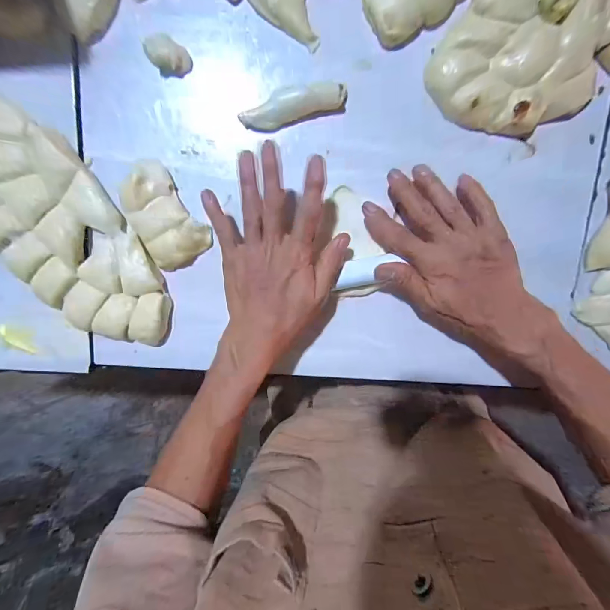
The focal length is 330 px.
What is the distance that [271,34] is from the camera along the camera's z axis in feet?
0.982

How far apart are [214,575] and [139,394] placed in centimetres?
92.9

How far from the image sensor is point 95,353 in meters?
0.351

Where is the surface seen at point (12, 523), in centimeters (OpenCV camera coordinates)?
(-50.1, 37.4, 56.6)

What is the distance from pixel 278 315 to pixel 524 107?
11.12 inches

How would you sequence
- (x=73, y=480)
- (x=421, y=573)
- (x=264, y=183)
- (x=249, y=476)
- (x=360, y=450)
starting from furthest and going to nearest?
1. (x=73, y=480)
2. (x=360, y=450)
3. (x=249, y=476)
4. (x=264, y=183)
5. (x=421, y=573)

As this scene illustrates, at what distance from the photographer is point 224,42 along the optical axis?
305 millimetres

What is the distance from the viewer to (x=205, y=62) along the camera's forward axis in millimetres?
308

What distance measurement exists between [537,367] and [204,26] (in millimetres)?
418

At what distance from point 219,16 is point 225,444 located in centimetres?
37.8

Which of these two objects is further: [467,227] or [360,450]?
[360,450]

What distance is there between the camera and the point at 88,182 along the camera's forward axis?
1.023 ft

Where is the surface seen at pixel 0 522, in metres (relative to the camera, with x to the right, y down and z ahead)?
(-0.515, 0.368, 0.559)

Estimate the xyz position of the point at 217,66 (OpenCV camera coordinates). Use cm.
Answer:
(-8.2, -22.4, 31.0)

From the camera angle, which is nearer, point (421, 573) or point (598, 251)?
point (421, 573)

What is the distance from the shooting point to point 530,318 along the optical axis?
0.899 feet

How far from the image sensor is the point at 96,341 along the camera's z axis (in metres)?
0.350

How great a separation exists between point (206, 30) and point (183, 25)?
2.1 cm

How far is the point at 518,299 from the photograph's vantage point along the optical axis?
0.278 metres

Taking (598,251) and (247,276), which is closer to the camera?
(247,276)

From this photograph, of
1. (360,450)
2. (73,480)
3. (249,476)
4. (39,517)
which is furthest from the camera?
(73,480)

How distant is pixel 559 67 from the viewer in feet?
0.942

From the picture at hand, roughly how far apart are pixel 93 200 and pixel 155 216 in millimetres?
66
